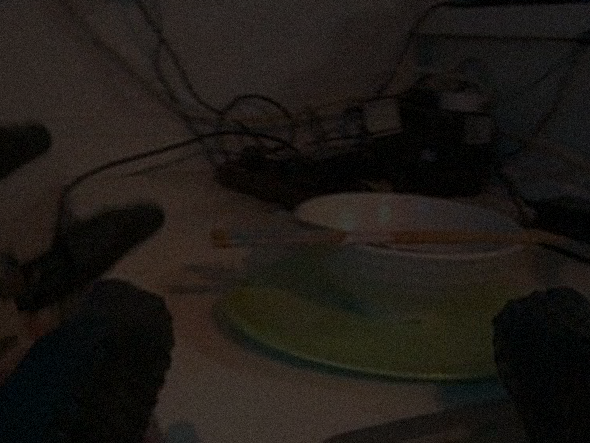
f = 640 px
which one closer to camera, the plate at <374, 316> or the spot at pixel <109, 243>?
The spot at pixel <109, 243>.
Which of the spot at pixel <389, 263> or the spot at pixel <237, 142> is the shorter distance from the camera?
The spot at pixel <389, 263>.
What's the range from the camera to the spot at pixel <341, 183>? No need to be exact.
70 cm.
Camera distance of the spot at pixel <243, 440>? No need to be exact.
32 cm.
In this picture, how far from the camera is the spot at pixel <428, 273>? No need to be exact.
39 cm.
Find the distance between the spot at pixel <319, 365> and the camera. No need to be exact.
39 cm.
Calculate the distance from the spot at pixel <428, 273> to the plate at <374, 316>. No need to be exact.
7 cm.
